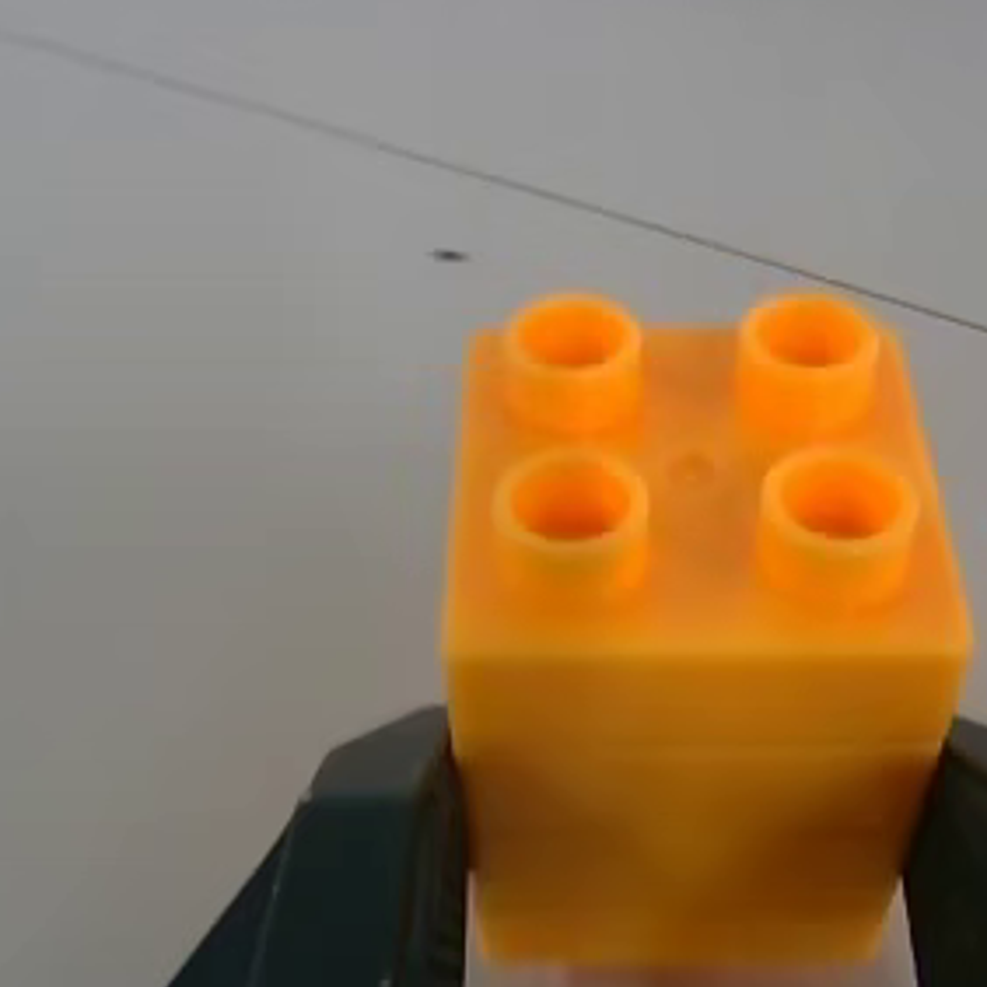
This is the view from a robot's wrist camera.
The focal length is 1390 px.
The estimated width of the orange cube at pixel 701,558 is 0.03 m.
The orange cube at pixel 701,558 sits 0.08 m from the camera.
